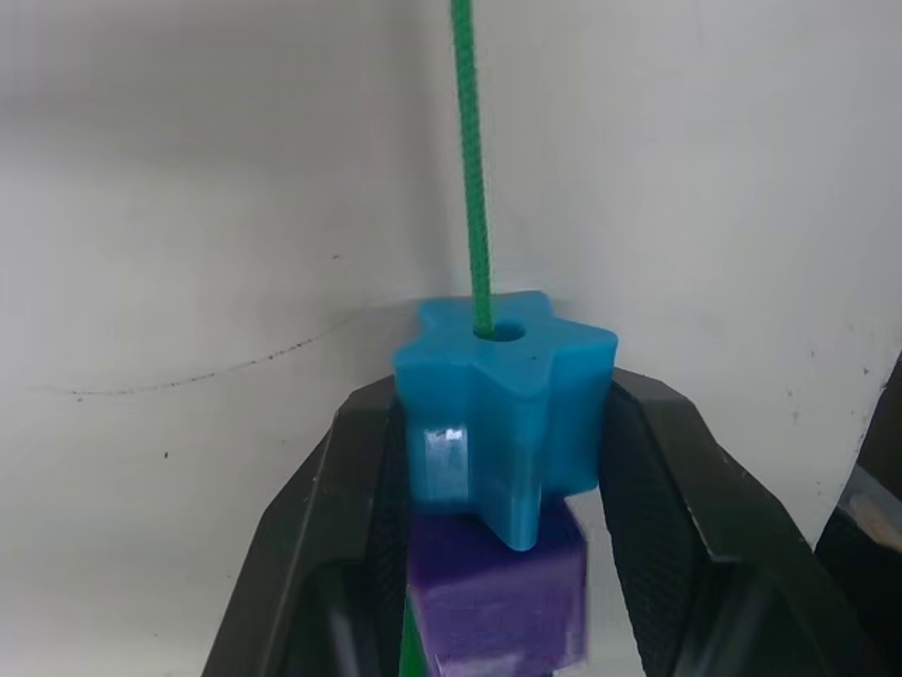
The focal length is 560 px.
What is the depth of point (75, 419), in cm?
10.5
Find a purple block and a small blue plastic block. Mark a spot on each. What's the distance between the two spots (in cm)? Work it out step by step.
Purple block: pixel (499, 610), depth ≈ 8.9 cm
Small blue plastic block: pixel (502, 409), depth ≈ 7.5 cm
Difference across the image ≈ 3.4 cm
Depth difference = 8.9 - 7.5 = 1.4 cm
Straight-line distance = √(difference across the image² + depth difference²) = √(3.4² + 1.4²) = 3.7 cm
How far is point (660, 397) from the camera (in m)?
0.07
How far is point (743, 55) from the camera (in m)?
0.09
